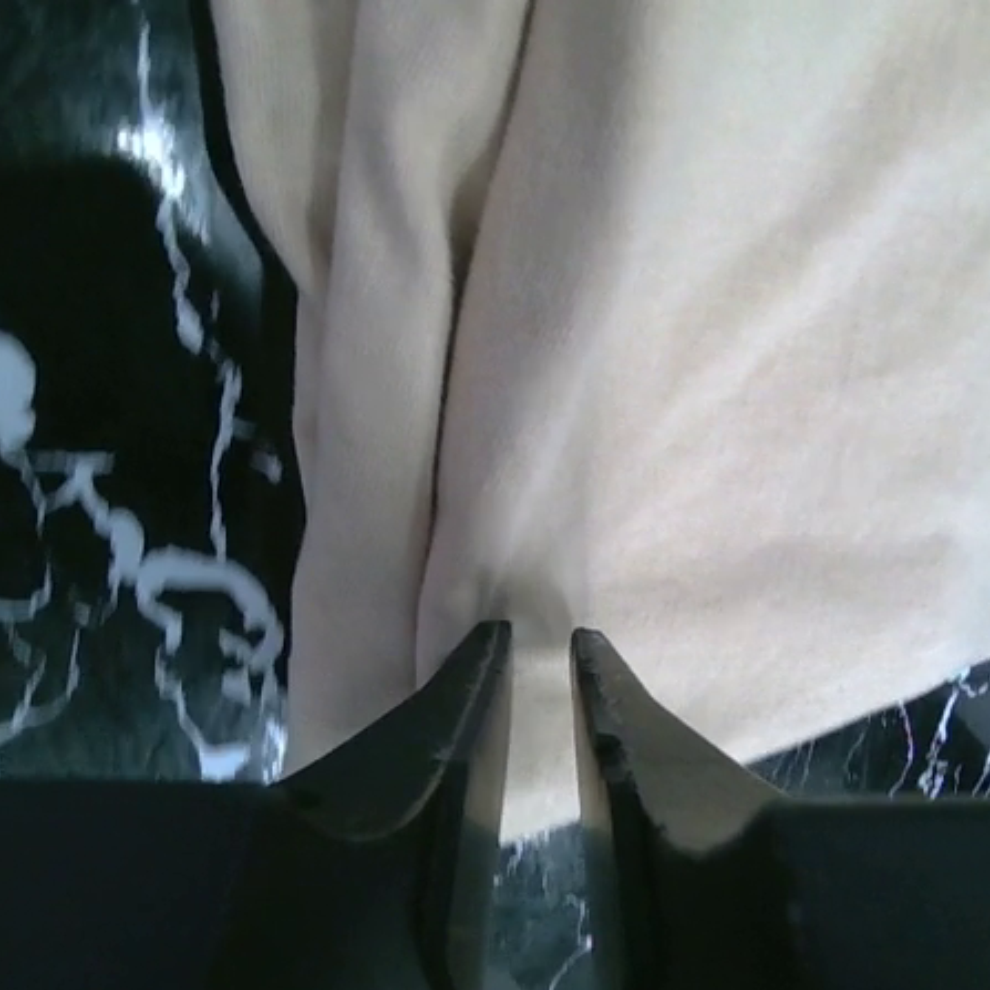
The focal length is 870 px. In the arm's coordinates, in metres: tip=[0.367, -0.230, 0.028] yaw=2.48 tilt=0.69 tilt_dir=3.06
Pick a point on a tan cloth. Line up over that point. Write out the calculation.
Tan cloth: pixel (798, 304)
Going straight down, the gripper lands at: (537, 651)
Gap right in the picture ≈ 0.049 m
Gap up in the picture ≈ 0.054 m
Picture right, in the arm's axes = (cos(yaw), sin(yaw)) = (cos(2.48), sin(2.48)) = (-0.789, 0.614)
Picture up, in the arm's axes = (-sin(yaw), cos(yaw)) = (-0.614, -0.789)
Move = gap right * picture right + gap up * picture up = 0.049 * (-0.789, 0.614) + 0.054 * (-0.614, -0.789) = (-0.072, -0.013) m
Goal = tip + move = (0.367, -0.230) + (-0.072, -0.013) = (0.295, -0.243) m
Length of the move = sqrt((-0.072)^2 + (-0.013)^2) = 0.073 m
Lined up before moving (within 0.02 m)? 0.073 >= 0.02, so no
